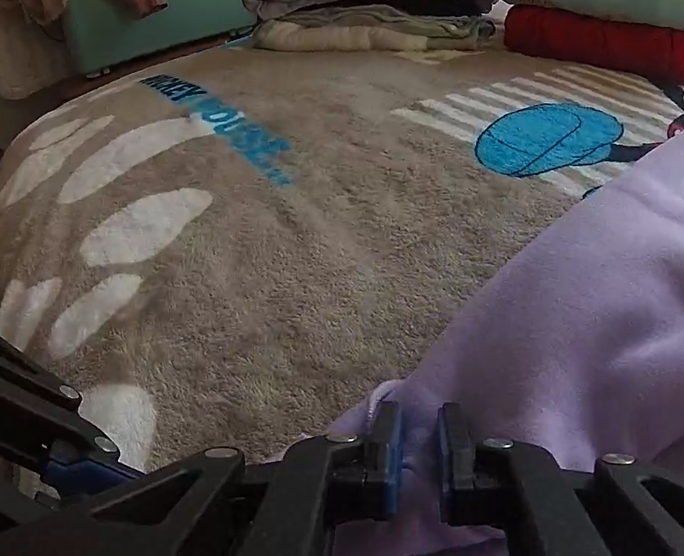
What's the z-distance of the spot at pixel (58, 480) from the camera (inches)? Answer in JSON. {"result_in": 4.8}
In the actual world, the spot at pixel (58, 480) is how far from the spot at pixel (126, 12) (inches)? Answer in JSON. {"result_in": 46.1}
Depth estimate for the spot at pixel (243, 97), please. (in inches) Answer in JSON. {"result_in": 17.3}
depth from camera for the spot at pixel (347, 296)
(in inches) Answer in JSON. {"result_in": 8.8}
